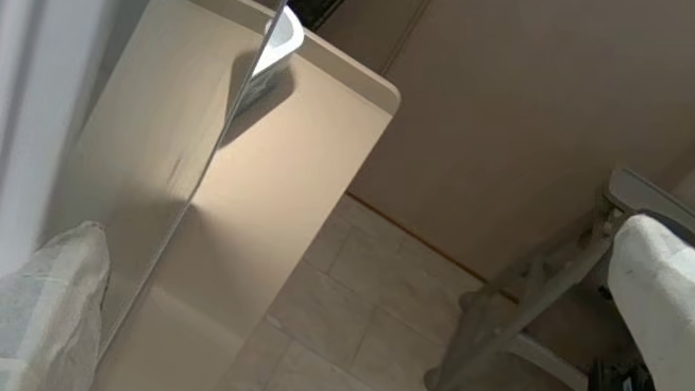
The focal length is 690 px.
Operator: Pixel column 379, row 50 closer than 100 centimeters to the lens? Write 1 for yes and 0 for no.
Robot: 0
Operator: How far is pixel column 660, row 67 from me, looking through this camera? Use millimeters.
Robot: Roughly 1765 millimeters.
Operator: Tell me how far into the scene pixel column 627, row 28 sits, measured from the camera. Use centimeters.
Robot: I'd estimate 174 centimeters.
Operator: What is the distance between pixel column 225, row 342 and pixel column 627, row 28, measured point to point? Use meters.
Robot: Roughly 1.55 meters.
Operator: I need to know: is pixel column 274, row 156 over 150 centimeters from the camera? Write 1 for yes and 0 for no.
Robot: 0
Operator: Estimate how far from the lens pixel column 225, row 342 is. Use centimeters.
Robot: 47 centimeters from the camera.
